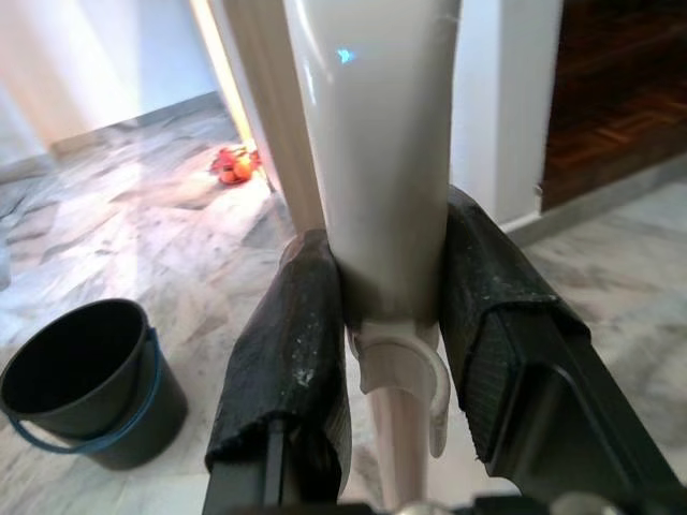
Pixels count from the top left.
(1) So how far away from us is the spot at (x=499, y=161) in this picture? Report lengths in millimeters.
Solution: 1061 millimeters
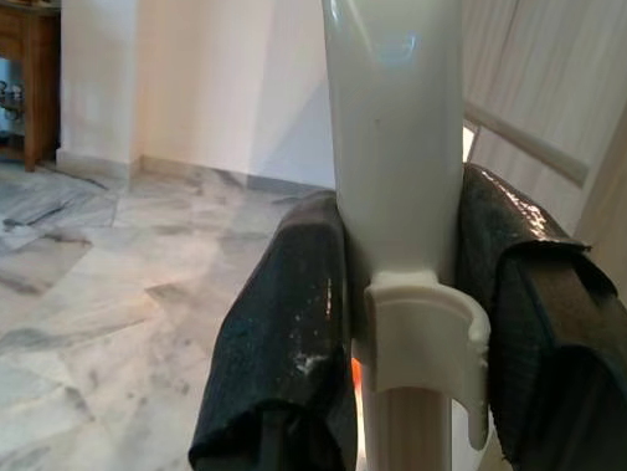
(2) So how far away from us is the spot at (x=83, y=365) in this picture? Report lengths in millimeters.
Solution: 1330 millimeters
